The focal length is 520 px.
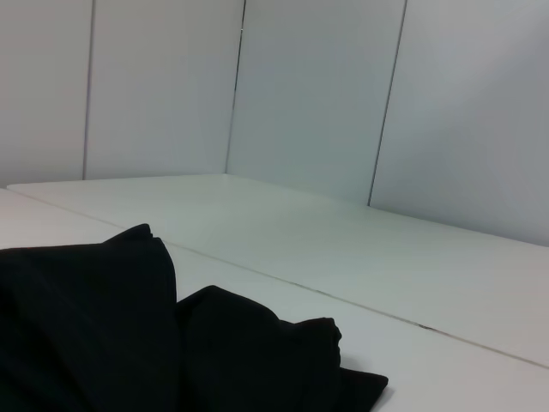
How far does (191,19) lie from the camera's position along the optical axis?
1099 millimetres

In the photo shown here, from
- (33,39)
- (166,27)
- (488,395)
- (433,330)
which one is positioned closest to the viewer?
(488,395)

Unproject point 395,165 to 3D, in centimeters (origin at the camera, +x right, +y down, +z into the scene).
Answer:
(23.4, -8.5, 104.9)

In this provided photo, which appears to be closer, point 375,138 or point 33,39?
point 33,39

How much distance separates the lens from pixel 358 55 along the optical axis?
106.6 centimetres

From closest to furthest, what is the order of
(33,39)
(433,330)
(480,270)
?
(433,330) < (480,270) < (33,39)

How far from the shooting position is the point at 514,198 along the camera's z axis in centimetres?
94.5

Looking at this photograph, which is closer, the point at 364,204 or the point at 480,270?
the point at 480,270

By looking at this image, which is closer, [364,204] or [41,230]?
[41,230]

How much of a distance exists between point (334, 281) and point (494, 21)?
2.078 feet

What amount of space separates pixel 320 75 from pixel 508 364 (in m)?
0.805

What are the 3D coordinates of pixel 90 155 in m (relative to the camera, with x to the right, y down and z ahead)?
(-0.362, -0.099, 1.004)

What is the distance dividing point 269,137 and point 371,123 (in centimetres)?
24.9

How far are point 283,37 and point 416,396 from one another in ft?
3.100

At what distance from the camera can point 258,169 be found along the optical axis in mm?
1222

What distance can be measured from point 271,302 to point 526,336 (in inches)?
9.53

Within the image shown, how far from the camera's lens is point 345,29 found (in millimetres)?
1076

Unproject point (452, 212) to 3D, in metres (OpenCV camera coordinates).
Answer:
(0.332, 0.009, 1.002)

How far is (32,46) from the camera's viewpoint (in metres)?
0.880

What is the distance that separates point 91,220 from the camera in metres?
0.702

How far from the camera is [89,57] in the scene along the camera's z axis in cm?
95.8

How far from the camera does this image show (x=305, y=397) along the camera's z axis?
309 mm

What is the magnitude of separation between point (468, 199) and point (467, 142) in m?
0.108
